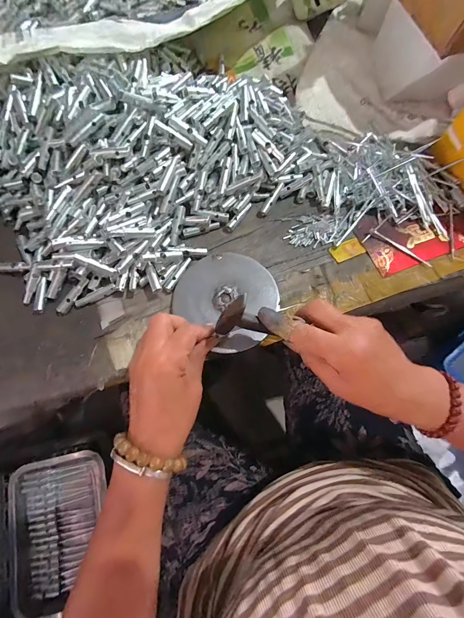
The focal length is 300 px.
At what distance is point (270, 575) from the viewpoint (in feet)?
0.884

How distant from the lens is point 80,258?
1.126 feet

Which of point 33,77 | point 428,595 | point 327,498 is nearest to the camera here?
point 428,595

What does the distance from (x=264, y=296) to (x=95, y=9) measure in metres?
0.603

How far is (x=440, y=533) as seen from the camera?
0.250 m

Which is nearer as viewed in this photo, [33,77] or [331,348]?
[331,348]

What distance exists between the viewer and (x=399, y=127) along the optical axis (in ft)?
1.540

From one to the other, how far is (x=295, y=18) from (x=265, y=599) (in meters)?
0.840

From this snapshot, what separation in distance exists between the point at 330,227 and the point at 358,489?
1.088 ft

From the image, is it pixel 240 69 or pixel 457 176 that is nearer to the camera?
pixel 457 176

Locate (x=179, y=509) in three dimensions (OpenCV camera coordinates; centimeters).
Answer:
(-7.5, 28.4, 41.8)

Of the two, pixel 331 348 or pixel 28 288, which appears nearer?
pixel 331 348

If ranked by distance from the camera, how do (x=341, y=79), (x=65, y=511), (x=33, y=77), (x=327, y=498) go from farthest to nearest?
(x=65, y=511) → (x=341, y=79) → (x=33, y=77) → (x=327, y=498)

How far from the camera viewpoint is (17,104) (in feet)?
1.242

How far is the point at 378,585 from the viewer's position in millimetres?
223

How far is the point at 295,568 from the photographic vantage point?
0.264 meters

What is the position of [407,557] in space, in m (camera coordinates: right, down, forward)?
(0.137, 0.194, 0.230)

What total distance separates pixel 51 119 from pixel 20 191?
0.335 ft

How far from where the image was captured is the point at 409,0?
0.404 meters

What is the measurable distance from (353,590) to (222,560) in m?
0.191

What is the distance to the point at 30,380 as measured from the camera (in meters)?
0.333

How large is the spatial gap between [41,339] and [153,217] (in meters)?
0.201

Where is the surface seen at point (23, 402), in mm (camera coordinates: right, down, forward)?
(-228, 102, 322)
